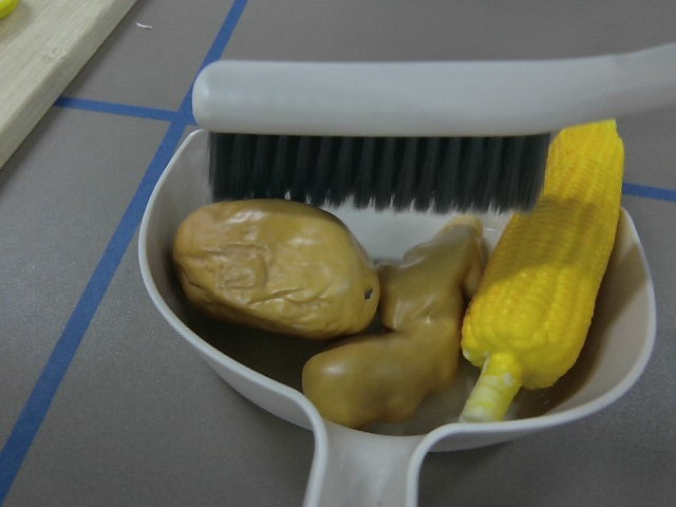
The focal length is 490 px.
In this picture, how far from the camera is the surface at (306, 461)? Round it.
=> 20 cm
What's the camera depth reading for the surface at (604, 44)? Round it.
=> 38 cm
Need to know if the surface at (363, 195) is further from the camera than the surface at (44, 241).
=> no
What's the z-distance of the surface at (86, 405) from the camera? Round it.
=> 21 cm
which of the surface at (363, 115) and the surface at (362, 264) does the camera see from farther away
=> the surface at (362, 264)
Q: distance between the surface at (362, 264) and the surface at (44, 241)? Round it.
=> 17 cm
